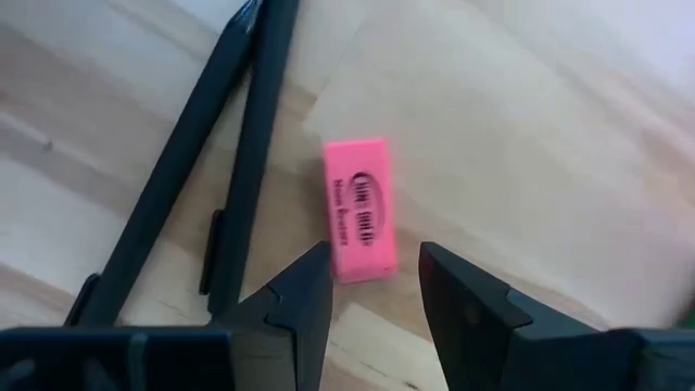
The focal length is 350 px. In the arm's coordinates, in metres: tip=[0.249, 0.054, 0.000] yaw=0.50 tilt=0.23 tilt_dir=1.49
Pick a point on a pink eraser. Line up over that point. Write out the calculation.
Pink eraser: pixel (358, 209)
Going straight down, the gripper lands at: (374, 248)
Gap right in the picture ≈ -0.005 m
Gap up in the picture ≈ 0.013 m
Picture right, in the arm's axes = (cos(yaw), sin(yaw)) = (cos(0.50), sin(0.50)) = (0.878, 0.479)
Picture up, in the arm's axes = (-sin(yaw), cos(yaw)) = (-0.479, 0.878)
Move = gap right · picture right + gap up · picture up = -0.005 · (0.878, 0.479) + 0.013 · (-0.479, 0.878) = (-0.011, 0.009) m
Goal = tip + move = (0.249, 0.054) + (-0.011, 0.009) = (0.238, 0.063) m
Distance to move = √((-0.011)² + 0.009²) = 0.014 m
Lined up to begin with (within 0.02 m)? 0.014 < 0.02, so yes
